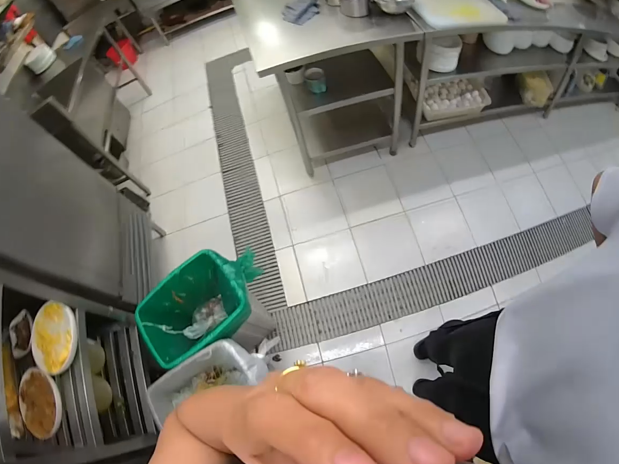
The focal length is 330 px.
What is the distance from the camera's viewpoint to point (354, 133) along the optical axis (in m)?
1.782

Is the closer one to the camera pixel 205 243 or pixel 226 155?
pixel 205 243

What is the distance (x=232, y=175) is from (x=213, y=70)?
104.7cm

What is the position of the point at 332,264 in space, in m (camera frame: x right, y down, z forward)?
(0.117, 0.161, 1.630)

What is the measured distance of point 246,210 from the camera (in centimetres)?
179.8

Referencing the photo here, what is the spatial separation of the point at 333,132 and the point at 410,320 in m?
1.075

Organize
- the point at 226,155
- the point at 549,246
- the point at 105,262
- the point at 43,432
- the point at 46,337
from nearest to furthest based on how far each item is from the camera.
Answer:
the point at 43,432 < the point at 46,337 < the point at 105,262 < the point at 549,246 < the point at 226,155

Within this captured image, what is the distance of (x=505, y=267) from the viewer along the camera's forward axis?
1.481 meters

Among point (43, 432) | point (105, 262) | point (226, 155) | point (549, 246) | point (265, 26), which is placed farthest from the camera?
point (265, 26)

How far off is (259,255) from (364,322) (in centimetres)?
63.7

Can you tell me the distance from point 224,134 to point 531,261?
1.981 meters

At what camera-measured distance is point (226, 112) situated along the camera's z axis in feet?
6.904

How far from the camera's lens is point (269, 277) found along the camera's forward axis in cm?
164.5

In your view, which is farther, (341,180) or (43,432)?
(341,180)

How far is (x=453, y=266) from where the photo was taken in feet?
5.078

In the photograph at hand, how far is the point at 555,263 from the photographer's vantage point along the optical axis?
4.672ft

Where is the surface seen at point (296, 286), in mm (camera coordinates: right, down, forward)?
(-63, 265, 1589)

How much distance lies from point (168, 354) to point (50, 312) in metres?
0.450

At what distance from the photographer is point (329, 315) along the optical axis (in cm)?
152.8

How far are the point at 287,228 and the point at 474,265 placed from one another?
1.008 metres

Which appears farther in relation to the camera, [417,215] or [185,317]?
[417,215]

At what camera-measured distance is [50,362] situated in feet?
2.275

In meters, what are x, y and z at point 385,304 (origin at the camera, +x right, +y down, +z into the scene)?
(0.363, 0.338, 1.507)
